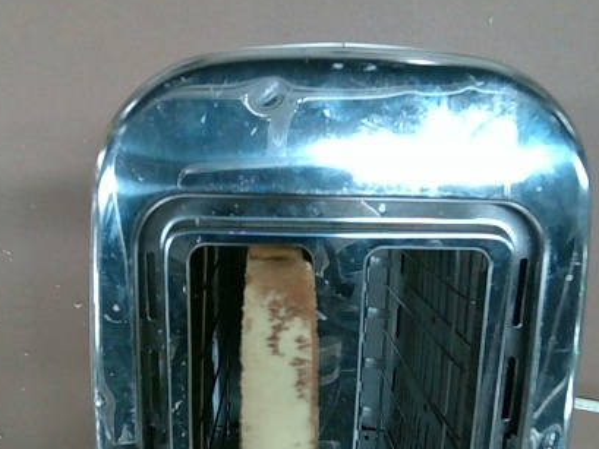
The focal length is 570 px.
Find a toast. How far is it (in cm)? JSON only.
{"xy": [277, 421], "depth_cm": 14.0}
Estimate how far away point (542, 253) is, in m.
0.164
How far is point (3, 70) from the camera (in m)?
0.330
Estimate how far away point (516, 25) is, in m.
0.318
